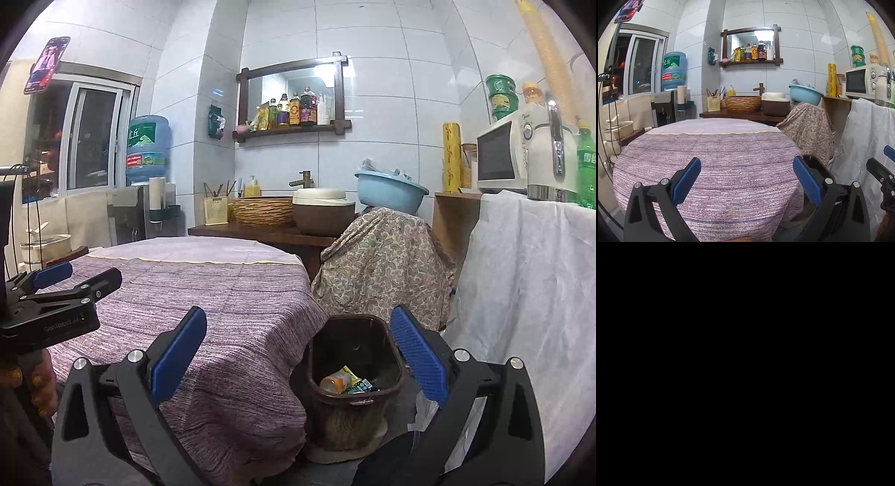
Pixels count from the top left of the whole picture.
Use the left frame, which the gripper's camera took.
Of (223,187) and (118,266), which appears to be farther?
(223,187)

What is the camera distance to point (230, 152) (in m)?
1.423

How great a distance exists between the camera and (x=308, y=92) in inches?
44.57

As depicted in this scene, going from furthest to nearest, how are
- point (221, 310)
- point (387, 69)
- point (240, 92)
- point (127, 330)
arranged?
1. point (240, 92)
2. point (387, 69)
3. point (221, 310)
4. point (127, 330)

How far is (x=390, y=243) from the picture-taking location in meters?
0.818

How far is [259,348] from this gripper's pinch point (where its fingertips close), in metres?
0.194

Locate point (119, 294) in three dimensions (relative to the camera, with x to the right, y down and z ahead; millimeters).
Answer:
(-365, 107, 352)

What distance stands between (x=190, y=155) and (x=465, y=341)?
1.452 metres

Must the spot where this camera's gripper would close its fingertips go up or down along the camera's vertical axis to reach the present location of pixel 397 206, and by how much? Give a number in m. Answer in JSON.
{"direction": "up", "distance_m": 0.179}

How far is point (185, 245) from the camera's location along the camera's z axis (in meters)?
0.727

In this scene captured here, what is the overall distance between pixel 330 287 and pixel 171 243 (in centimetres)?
64.1

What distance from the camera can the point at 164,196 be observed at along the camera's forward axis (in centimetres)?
102.8

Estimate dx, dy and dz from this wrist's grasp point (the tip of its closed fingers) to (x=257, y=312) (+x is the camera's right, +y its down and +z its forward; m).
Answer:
(-0.068, 0.077, 0.225)

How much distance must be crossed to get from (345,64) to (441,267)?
127.3cm

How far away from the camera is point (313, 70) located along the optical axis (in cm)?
118.0

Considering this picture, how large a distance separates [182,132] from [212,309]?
1186 mm

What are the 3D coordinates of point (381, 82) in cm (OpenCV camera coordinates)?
(50.0, -95.0, 106.4)

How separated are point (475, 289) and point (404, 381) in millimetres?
308

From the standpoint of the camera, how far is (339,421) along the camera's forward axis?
1.261ft

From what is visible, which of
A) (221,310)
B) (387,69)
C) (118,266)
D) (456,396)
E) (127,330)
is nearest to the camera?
(456,396)

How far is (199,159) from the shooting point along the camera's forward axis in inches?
45.35

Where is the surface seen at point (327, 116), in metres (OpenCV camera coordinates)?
(0.164, -0.710, 1.160)

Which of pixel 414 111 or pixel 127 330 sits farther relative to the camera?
pixel 414 111

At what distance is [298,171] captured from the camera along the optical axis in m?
1.356

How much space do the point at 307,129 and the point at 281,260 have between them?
0.941 m

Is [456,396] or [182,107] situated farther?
[182,107]

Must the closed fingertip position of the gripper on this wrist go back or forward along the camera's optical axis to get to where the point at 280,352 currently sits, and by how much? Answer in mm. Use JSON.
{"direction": "forward", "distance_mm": 201}
